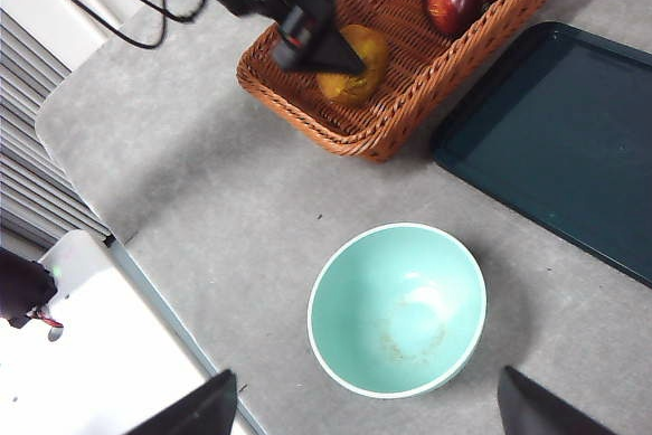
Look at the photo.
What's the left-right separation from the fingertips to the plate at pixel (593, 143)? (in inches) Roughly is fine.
It comes to 7 inches right.
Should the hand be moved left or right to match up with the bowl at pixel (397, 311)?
Right, that's it.
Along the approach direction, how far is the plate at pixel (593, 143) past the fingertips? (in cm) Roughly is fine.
About 28 centimeters along the axis.
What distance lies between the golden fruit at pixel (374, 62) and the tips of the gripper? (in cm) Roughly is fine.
Around 37 centimeters to the golden fruit at pixel (374, 62).
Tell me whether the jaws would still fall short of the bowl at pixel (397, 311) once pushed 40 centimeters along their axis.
No
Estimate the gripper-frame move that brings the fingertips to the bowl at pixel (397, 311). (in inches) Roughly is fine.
You'd move 1 inch right, 4 inches down and 9 inches forward.
